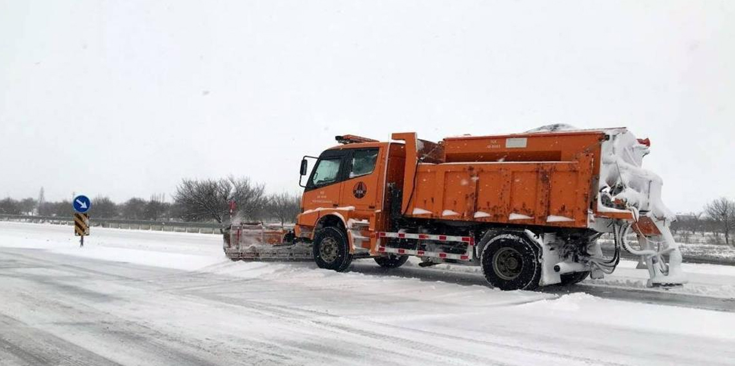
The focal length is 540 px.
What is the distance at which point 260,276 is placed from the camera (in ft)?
34.6

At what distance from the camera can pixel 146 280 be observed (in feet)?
32.2

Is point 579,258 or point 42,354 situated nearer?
point 42,354

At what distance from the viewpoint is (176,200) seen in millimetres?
42469

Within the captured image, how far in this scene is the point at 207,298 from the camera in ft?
25.8

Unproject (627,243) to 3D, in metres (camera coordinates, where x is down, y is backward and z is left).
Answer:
(0.97, -8.63, -4.19)

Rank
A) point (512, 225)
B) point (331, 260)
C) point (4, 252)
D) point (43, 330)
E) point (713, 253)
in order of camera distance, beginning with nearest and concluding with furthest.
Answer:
point (43, 330), point (512, 225), point (331, 260), point (4, 252), point (713, 253)

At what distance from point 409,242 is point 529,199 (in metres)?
2.64

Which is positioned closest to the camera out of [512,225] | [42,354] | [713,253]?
[42,354]

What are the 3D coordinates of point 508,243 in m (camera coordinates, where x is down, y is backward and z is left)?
(1.03, -9.09, -2.39)

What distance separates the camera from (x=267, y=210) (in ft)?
140

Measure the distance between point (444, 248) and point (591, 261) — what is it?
2.58 metres

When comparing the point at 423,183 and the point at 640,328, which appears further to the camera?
the point at 423,183

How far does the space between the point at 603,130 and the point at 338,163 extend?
17.8ft

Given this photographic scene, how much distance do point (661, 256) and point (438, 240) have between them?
3718 millimetres

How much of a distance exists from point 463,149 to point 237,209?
3100 cm

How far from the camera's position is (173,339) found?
534cm

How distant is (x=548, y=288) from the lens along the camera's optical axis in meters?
9.90

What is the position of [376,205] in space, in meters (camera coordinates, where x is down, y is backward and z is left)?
(0.45, -10.83, -0.19)

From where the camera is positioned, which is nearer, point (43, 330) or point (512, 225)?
point (43, 330)

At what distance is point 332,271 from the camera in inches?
434

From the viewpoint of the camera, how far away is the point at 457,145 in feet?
32.9

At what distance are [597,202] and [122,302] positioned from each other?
720cm
